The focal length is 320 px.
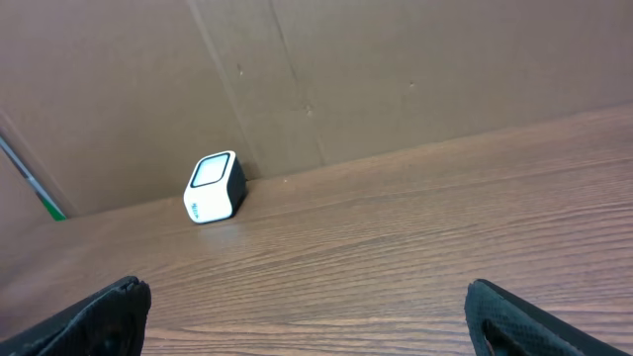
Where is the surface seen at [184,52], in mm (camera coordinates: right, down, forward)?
(-247, -236, 609)

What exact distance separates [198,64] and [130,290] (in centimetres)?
60.9

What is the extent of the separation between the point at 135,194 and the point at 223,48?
480mm

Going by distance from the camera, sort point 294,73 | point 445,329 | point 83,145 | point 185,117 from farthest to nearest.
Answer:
1. point 83,145
2. point 185,117
3. point 294,73
4. point 445,329

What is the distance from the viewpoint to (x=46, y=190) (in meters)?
0.925

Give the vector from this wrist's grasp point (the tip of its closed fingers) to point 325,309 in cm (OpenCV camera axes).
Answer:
(1.3, 10.1, 23.3)

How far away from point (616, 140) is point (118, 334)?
1.880ft

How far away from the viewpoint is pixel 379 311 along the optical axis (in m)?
0.305

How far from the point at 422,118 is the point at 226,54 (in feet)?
1.243

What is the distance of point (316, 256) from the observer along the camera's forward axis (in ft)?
1.336

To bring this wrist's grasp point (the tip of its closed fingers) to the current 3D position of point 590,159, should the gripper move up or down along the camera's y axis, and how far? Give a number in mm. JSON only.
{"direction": "up", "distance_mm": 56}

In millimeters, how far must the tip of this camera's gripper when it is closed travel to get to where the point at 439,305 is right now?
241

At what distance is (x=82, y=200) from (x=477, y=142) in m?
1.011

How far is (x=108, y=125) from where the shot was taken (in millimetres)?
743

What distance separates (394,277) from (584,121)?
41.4 centimetres

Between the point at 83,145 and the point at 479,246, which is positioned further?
the point at 83,145

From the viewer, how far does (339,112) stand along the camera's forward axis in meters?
0.602

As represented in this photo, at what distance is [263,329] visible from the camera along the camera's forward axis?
0.330m

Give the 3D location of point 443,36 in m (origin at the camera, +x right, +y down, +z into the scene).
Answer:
(0.207, -0.224, 0.507)

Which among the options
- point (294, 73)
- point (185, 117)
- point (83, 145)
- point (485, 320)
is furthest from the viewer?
point (83, 145)

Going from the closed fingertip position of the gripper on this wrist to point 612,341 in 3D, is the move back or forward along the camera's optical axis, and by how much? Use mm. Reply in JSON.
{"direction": "forward", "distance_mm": 128}

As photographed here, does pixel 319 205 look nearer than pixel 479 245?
No

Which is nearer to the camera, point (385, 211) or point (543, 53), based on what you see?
point (385, 211)

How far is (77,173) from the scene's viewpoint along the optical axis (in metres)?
0.855

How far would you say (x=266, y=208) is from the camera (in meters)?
0.568

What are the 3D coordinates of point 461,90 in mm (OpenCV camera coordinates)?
(250, -146, 541)

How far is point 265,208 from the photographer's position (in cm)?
57.0
